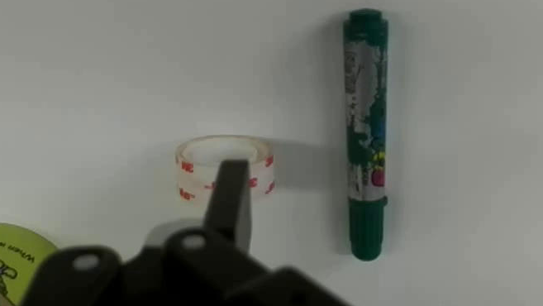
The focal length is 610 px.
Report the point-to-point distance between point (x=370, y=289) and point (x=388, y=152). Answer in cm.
Straight line: 7.6 centimetres.
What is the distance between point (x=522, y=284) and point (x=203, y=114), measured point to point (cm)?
I get 18.5 centimetres.
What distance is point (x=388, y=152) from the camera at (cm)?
Estimated at 28.9 centimetres.
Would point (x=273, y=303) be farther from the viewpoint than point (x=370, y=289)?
no
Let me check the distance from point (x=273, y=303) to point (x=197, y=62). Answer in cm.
Estimated: 19.8 centimetres.
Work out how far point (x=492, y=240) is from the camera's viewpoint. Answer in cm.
Somewhere near 30.4 centimetres.
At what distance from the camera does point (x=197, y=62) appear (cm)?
It's 27.7 centimetres away.
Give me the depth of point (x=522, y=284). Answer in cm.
It's about 31.3 centimetres away.
